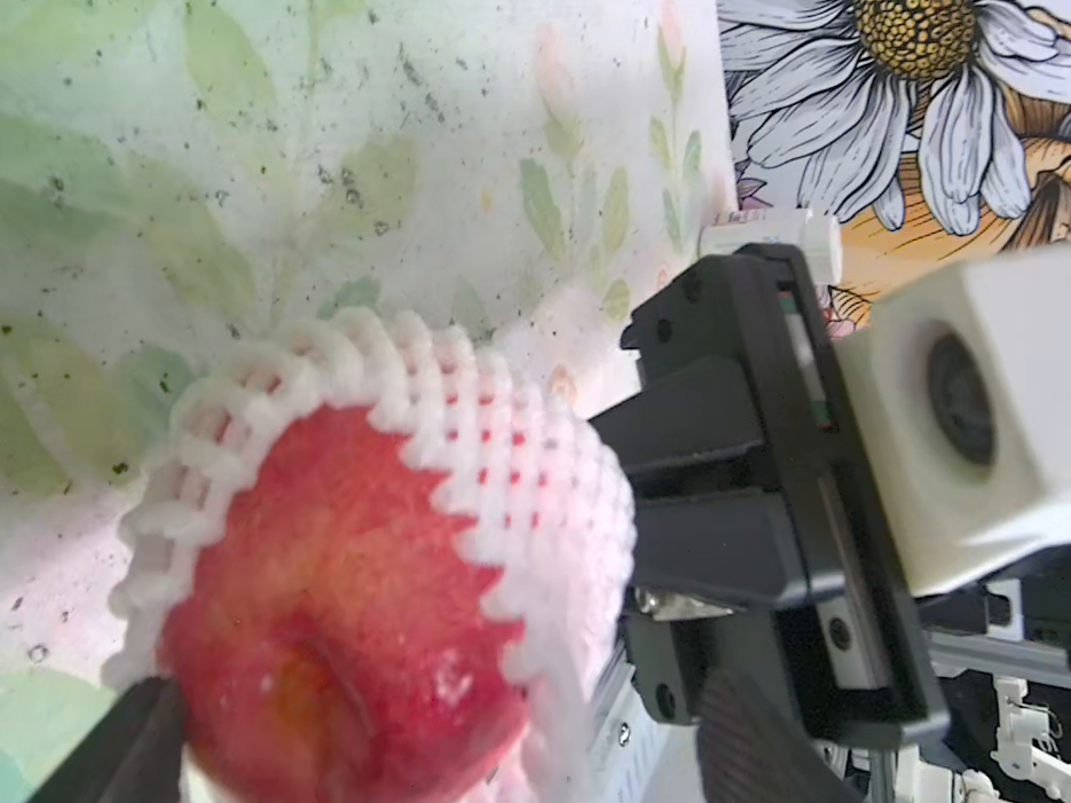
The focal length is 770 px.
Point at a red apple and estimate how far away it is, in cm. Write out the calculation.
Location: (333, 645)
Edge pixels: (218, 541), (503, 755)
Apparent size = √((503 - 218)² + (755 - 541)²) = 356 px
Actual size ≈ 4.5 cm
Distance from the camera = focal length · actual size / apparent size = 770 · 4.5 / 356 = 9.7 cm
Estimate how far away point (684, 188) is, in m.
0.50
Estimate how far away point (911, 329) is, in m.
0.11
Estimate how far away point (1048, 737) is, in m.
1.03
